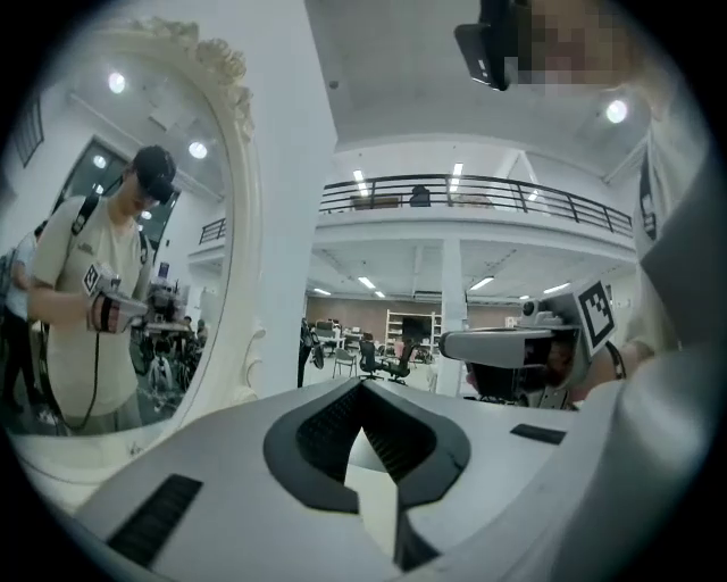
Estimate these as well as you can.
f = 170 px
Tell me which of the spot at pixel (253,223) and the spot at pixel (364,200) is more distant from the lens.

The spot at pixel (364,200) lies farther out.

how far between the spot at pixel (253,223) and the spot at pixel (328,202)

My estimate is 3.24 m.

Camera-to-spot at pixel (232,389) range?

That's 0.24 m.

